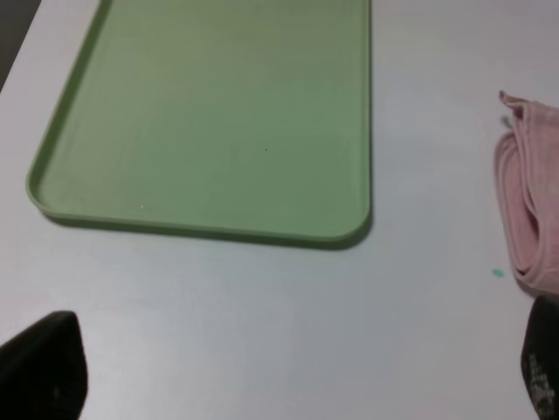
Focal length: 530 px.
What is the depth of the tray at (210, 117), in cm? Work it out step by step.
Real span ≈ 26.2 cm
Opposite edges: (50, 122), (369, 122)
Span in pixels = 369 − 50 = 319 px
Depth = focal length × real span ÷ span in pixels = 530 × 26.2 ÷ 319 = 43.5 cm
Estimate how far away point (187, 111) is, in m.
0.450
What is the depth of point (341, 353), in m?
0.344
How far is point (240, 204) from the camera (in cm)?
40.2
